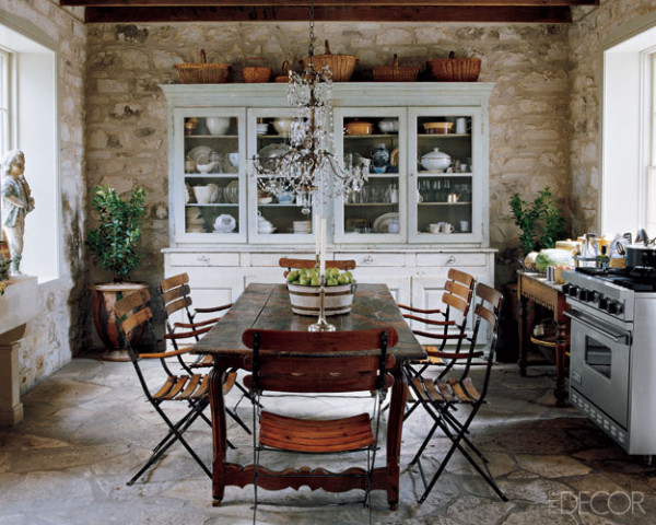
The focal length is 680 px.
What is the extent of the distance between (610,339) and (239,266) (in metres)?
3.35

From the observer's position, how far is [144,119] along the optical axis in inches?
261

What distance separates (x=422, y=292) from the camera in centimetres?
618

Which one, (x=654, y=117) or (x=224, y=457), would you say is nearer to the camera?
(x=224, y=457)

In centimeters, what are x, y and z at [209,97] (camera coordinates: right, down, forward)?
(-109, -152, 626)

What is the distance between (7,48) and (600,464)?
17.2 feet

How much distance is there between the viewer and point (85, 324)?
6617 millimetres

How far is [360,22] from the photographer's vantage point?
6.47 meters

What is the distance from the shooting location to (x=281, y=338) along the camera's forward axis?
281 centimetres

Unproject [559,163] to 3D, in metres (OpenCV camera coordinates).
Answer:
(2.26, -0.97, 6.64)

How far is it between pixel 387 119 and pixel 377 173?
50 cm

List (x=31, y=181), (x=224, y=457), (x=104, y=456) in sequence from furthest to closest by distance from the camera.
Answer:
1. (x=31, y=181)
2. (x=104, y=456)
3. (x=224, y=457)

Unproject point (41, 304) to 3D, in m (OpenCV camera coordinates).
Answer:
(-2.34, 0.34, 5.54)

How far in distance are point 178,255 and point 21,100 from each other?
1.83 m

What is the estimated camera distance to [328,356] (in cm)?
292

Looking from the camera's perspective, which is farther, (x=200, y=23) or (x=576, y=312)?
(x=200, y=23)

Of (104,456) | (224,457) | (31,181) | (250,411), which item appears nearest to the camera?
(224,457)

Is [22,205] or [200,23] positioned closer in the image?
[22,205]

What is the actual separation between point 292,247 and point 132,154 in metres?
1.86

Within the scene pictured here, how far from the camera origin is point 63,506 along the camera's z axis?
3.30 meters

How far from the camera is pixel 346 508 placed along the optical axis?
3299mm

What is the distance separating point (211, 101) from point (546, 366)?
3909 mm

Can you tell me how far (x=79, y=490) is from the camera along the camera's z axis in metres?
3.48
